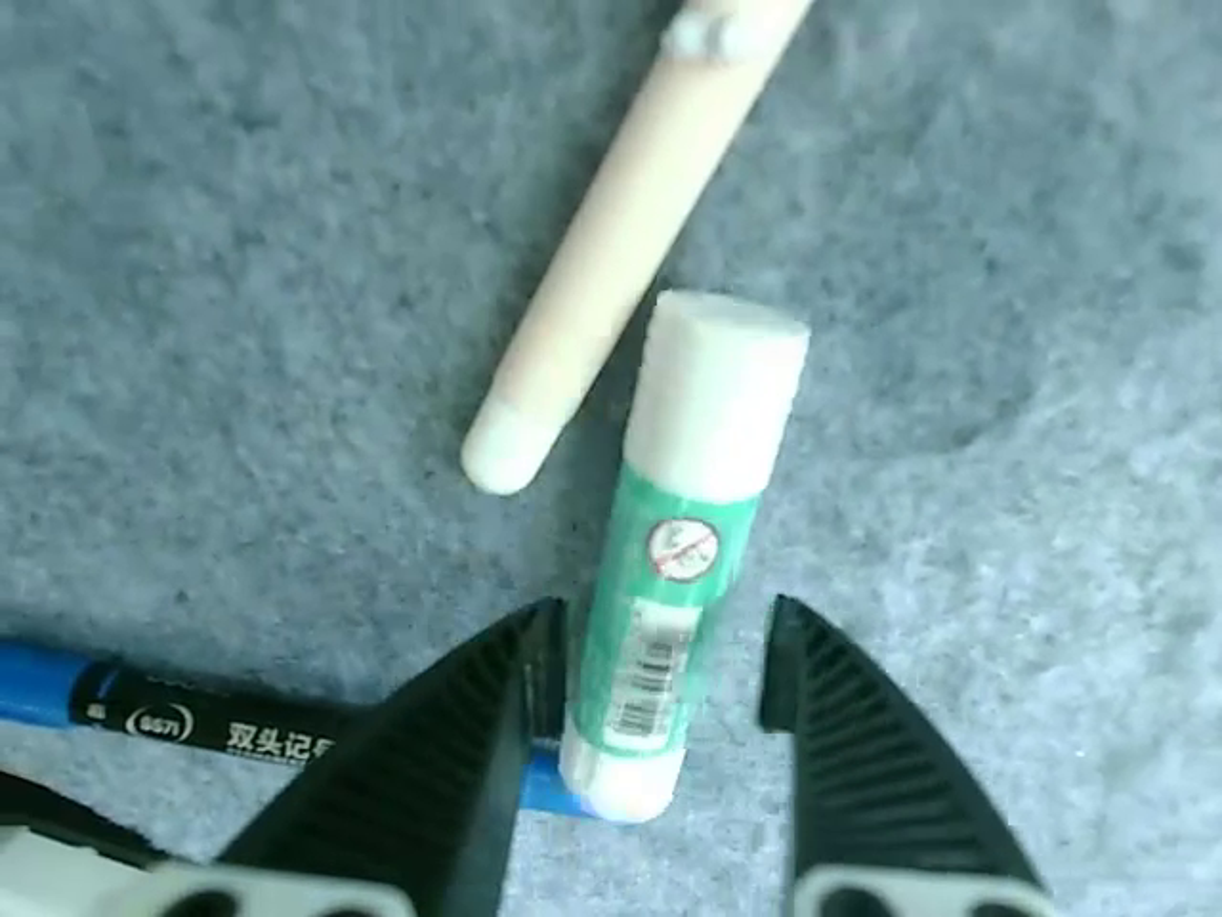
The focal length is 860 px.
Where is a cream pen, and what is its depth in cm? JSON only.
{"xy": [611, 249], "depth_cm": 10.7}
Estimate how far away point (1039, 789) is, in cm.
15.0
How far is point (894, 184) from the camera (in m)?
0.11
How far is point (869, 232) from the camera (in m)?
0.11
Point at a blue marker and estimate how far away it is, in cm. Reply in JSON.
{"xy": [115, 703], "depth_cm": 14.5}
